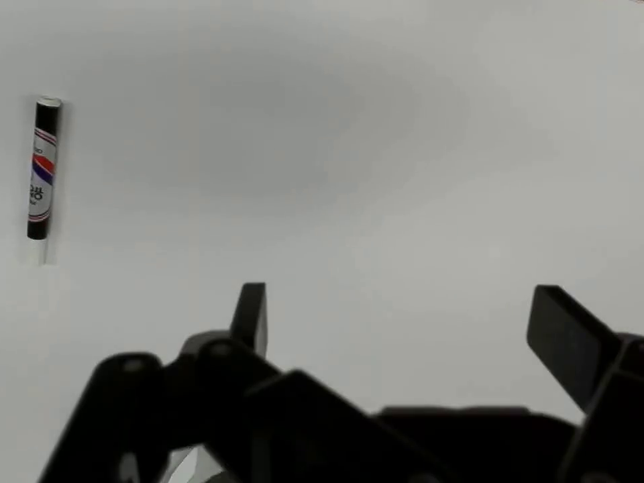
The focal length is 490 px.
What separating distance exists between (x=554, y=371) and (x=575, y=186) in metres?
0.409

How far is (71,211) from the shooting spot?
41.8 centimetres

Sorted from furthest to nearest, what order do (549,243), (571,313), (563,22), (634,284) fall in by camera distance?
(634,284)
(549,243)
(563,22)
(571,313)

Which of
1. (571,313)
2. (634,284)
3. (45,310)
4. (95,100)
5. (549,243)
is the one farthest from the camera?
(634,284)

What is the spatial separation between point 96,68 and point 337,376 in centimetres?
38.7

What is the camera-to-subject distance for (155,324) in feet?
1.578

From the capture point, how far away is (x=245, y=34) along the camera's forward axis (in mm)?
383

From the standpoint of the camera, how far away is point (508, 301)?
0.550 m

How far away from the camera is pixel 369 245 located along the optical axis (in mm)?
487

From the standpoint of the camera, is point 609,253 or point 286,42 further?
point 609,253

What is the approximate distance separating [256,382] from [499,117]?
41.8 centimetres

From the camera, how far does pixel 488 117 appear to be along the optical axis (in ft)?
1.478

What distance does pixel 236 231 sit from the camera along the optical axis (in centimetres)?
45.4

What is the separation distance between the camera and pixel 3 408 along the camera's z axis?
1.617 feet

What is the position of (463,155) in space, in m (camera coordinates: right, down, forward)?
(0.131, -0.080, 0.463)

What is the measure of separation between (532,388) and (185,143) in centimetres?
50.3

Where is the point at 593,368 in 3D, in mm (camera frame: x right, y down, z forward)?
(70, 33, 129)

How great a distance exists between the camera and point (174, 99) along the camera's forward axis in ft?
1.294

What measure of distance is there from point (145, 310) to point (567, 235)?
0.437 m

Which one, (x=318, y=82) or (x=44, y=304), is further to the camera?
(x=44, y=304)

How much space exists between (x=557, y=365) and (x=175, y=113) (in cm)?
34.6

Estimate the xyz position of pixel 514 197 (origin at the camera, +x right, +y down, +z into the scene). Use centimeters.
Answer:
(19.0, -4.3, 49.2)

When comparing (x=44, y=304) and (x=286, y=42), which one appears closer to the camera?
(x=286, y=42)
